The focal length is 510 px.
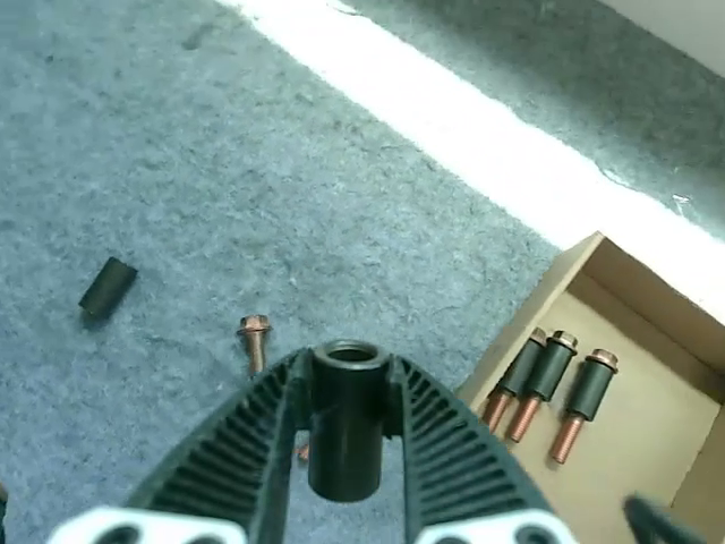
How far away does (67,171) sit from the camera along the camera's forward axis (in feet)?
1.084

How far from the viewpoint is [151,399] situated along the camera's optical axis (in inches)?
11.84

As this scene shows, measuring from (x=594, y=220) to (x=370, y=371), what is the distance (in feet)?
0.974

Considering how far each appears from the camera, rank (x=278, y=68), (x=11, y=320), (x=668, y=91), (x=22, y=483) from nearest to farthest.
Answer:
(x=22, y=483) → (x=11, y=320) → (x=278, y=68) → (x=668, y=91)

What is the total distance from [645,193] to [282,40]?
28.5 centimetres

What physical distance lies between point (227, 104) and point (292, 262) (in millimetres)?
122

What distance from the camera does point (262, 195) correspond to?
340mm

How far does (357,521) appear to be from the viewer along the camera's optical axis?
0.295 metres

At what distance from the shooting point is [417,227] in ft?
1.137

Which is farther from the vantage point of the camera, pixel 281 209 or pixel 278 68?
pixel 278 68

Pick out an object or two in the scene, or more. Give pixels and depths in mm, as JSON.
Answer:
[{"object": "black cylindrical sleeve", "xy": [343, 448], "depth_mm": 119}]

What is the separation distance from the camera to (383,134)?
14.24 inches

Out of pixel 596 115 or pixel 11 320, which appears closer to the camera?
pixel 11 320

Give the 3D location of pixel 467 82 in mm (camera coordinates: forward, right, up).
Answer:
(380, 68, 141)

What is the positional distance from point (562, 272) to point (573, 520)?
14.9 centimetres

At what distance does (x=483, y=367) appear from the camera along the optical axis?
12.02 inches

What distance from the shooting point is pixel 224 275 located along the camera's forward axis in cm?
32.4

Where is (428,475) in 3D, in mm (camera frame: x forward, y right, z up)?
(87, 9, -34)
